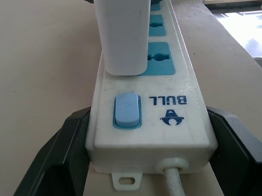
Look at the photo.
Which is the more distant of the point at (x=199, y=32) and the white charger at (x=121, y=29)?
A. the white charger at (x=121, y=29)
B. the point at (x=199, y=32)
B
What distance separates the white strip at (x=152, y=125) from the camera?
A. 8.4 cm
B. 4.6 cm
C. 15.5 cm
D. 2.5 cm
A
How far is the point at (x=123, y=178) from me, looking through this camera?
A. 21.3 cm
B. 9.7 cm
B
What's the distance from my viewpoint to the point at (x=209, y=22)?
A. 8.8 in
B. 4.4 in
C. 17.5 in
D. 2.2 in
A
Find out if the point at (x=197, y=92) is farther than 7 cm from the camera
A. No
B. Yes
B
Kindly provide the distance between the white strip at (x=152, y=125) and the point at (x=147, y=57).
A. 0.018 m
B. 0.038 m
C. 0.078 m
B
